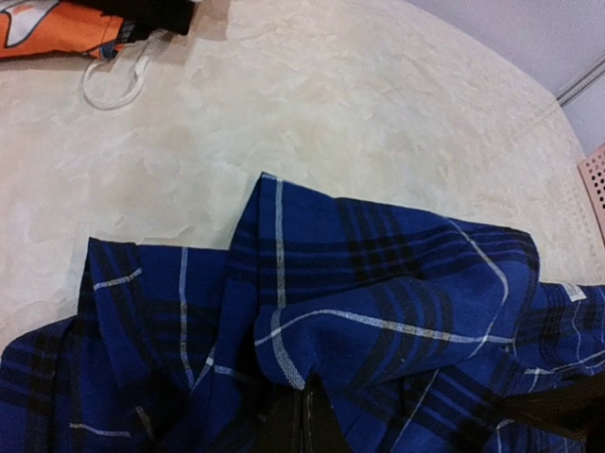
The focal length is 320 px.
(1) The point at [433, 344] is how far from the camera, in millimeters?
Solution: about 116 millimeters
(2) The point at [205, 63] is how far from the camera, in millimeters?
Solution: about 221 millimeters
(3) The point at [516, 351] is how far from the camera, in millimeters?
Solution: about 210 millimeters
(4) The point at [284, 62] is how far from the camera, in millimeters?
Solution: about 251 millimeters
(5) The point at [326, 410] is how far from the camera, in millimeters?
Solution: about 70 millimeters
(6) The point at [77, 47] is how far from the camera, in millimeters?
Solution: about 165 millimeters
